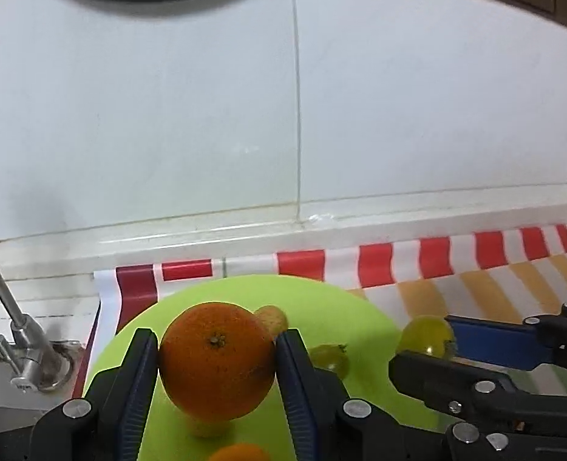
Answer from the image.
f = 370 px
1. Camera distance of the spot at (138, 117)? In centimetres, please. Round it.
approximately 24 cm
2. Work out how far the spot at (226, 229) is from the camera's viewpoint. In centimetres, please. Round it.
approximately 31 cm
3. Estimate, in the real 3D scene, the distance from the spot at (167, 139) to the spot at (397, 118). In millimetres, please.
approximately 184 mm
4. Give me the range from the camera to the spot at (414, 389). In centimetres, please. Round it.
approximately 13 cm
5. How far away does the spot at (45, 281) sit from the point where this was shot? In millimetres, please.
approximately 281 mm
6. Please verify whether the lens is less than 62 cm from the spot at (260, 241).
yes
